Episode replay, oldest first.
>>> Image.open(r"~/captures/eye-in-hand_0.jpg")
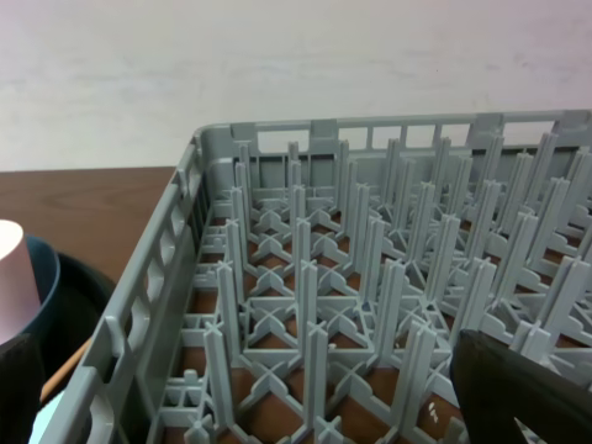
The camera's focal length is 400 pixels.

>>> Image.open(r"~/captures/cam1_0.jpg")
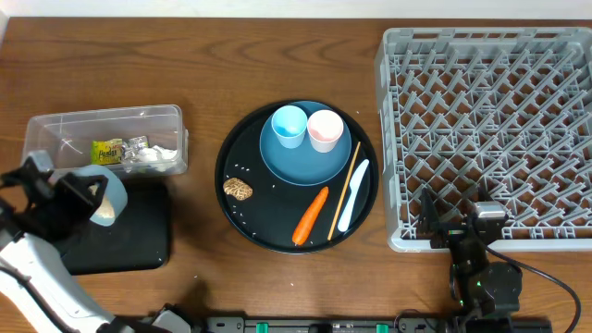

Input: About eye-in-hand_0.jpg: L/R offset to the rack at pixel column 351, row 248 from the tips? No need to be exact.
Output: 4 inches right
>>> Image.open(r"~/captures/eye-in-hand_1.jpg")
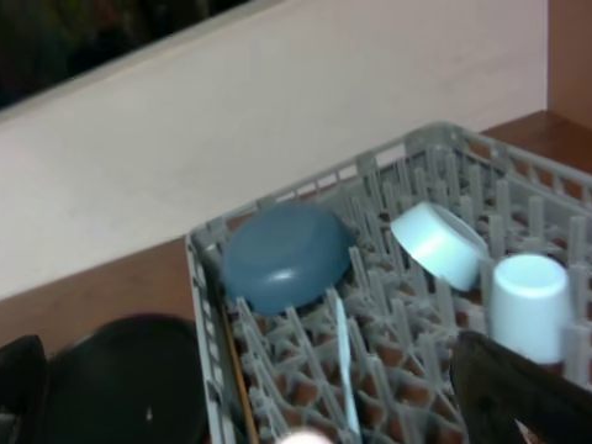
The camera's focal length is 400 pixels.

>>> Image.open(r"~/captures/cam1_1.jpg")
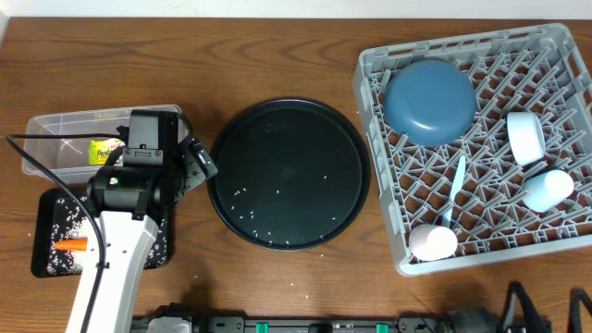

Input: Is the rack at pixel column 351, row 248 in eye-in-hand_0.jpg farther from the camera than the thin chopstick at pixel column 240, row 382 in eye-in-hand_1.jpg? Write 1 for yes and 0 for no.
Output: 0
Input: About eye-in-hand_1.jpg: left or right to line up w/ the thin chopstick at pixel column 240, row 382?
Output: Left
